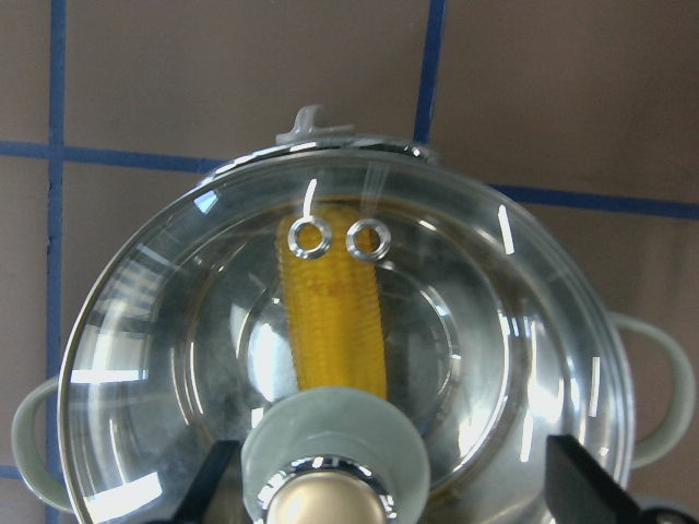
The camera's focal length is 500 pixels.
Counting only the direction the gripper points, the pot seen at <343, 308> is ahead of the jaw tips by 8.6 centimeters.
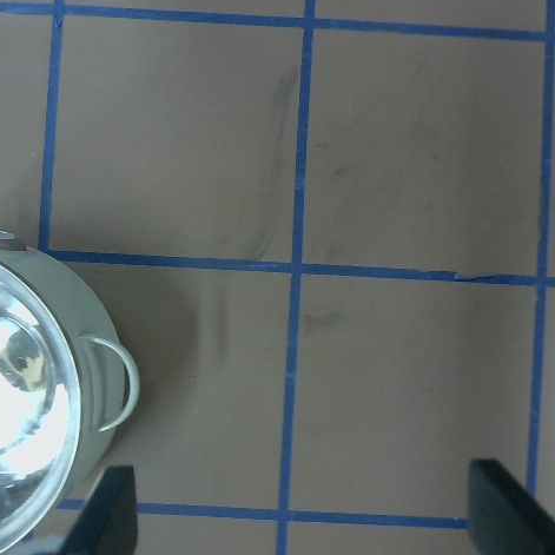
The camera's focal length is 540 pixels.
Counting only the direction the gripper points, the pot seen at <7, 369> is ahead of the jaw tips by 29.9 centimeters.
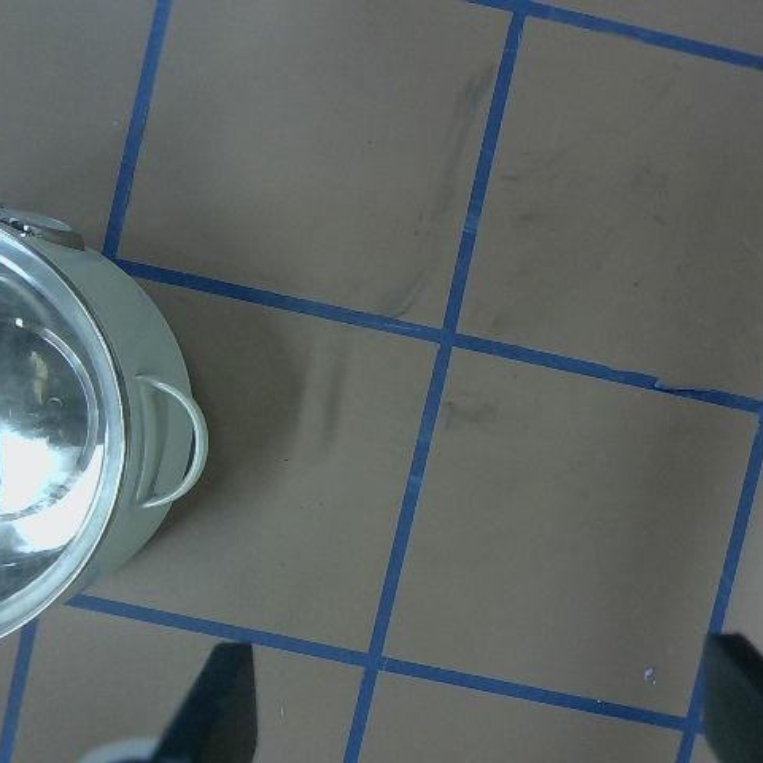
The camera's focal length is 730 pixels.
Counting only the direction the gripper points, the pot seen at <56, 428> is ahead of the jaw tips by 29.8 centimeters.
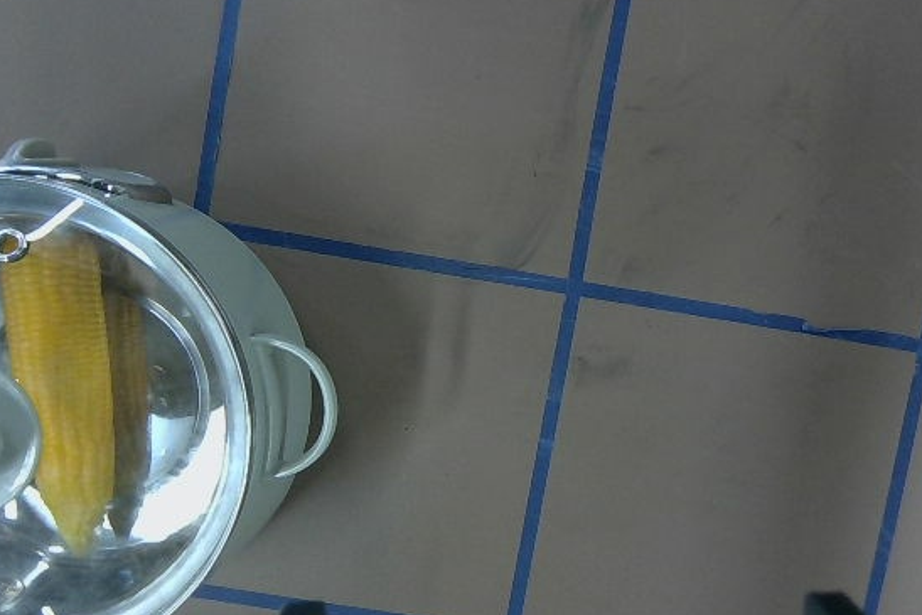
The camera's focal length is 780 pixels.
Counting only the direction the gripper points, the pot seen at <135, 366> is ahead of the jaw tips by 28.4 centimeters.
